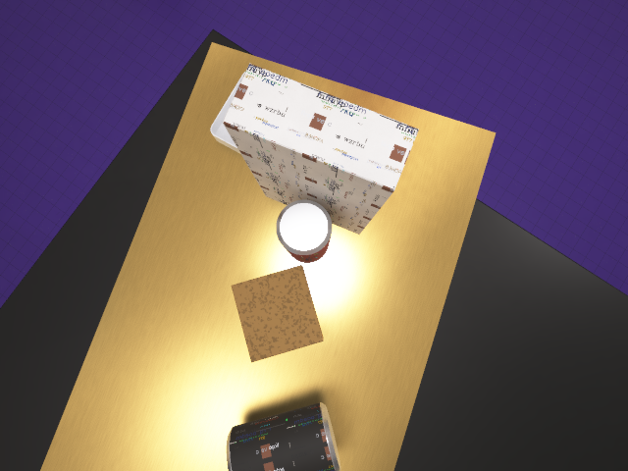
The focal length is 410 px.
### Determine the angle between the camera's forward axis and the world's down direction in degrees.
7°.

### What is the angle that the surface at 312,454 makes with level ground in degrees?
2°.

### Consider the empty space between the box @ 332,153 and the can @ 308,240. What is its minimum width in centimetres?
0.7 cm.

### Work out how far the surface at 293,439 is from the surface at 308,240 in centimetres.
20.9 cm.

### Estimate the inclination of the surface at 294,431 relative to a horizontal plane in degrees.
42°.

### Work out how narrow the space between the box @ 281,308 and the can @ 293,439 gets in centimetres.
6.3 cm.

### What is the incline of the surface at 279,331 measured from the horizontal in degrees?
0°.

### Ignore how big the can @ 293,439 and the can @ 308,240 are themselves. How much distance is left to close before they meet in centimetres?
15.9 cm.

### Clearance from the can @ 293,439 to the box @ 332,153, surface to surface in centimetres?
20.0 cm.

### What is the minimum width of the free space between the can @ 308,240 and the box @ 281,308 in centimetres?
0.5 cm.

